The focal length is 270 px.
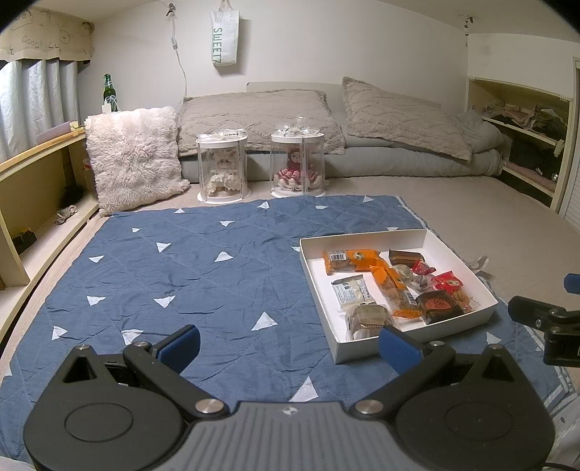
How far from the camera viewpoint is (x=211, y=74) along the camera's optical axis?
1.075m

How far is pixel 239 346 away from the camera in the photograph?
39.2cm

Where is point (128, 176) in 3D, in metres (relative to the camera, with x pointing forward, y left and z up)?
(0.751, 0.536, 0.295)

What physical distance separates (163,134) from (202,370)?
856 millimetres

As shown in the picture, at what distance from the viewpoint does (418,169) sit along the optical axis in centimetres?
114.2

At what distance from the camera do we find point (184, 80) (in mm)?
1065

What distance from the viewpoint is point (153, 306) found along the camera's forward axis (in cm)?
44.8

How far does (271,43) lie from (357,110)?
0.571m

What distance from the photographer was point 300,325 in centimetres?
43.0

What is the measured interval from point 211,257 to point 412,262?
17.59 inches

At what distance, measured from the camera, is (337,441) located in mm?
49

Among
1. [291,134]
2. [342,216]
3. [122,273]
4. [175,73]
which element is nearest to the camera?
[122,273]

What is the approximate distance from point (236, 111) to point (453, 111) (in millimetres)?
1393

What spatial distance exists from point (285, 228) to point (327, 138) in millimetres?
598

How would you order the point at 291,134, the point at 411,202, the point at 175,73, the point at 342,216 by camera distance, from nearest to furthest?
the point at 342,216 < the point at 291,134 < the point at 411,202 < the point at 175,73

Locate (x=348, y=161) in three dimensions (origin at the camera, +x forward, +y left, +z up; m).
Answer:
(1.092, -0.259, 0.453)

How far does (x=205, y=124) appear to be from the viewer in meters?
0.956

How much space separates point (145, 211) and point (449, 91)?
183.6cm

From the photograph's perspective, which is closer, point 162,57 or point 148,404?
point 148,404

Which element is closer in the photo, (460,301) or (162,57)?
(460,301)

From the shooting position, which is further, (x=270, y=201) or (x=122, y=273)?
(x=270, y=201)

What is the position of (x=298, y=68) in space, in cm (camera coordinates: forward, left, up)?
(112.9, -4.7, 102.3)

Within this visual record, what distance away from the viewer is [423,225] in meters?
0.717
